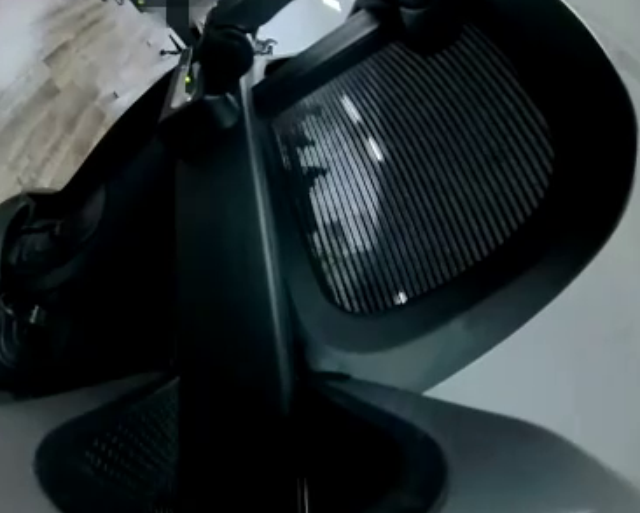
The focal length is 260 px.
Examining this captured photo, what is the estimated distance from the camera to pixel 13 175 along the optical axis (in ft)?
1.715

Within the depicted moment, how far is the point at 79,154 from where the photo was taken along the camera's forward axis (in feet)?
2.878

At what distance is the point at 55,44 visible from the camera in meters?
0.679

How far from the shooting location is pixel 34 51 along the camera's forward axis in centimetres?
55.7

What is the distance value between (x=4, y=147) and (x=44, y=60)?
0.626 meters

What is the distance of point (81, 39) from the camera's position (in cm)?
86.7

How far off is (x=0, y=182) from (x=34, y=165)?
18.8 centimetres

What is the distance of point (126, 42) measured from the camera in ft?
4.445

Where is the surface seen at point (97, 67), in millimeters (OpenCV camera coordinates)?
(-1326, -1228, 1024)

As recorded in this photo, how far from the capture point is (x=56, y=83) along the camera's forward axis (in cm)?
72.4

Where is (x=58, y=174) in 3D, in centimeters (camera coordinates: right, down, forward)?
(-111.9, -36.4, 74.7)

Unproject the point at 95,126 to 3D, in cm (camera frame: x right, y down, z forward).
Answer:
(-120.4, -73.6, 100.4)

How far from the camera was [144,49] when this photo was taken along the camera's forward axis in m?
1.608

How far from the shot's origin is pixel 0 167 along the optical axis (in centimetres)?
46.8
